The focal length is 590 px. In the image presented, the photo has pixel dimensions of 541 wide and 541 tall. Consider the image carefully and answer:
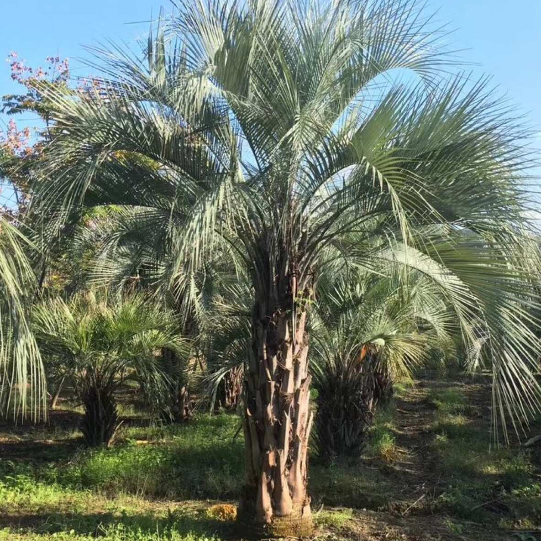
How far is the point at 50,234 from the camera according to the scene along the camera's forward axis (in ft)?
17.3

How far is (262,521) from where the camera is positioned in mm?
4857

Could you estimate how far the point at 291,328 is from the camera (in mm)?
5090

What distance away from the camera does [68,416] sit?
41.7ft

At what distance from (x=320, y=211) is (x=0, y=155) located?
110 inches

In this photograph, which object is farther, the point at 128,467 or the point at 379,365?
the point at 379,365

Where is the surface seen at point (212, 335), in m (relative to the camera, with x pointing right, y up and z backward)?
(-0.85, -0.97, -8.72)

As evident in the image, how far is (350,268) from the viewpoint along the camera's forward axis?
23.4 feet

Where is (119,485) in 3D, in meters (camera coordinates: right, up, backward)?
(-1.84, -2.63, -7.18)

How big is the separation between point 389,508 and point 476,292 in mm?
3081

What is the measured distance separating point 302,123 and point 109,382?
21.7ft

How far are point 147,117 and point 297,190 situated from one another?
1373 millimetres

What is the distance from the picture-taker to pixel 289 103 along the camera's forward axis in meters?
4.58

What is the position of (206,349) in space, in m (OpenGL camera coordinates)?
(-1.01, -1.25, -9.23)

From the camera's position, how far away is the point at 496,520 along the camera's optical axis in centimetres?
622

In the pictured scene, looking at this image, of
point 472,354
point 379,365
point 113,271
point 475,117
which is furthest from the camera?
point 379,365

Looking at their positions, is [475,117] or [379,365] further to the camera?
[379,365]

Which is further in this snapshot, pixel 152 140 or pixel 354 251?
pixel 354 251

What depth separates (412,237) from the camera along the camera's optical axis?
4.02m

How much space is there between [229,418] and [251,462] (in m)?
6.48

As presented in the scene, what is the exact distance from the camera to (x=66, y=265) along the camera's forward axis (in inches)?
321

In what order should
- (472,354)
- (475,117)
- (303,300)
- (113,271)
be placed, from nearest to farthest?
(475,117), (303,300), (472,354), (113,271)

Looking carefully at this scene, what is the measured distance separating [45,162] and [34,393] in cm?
207
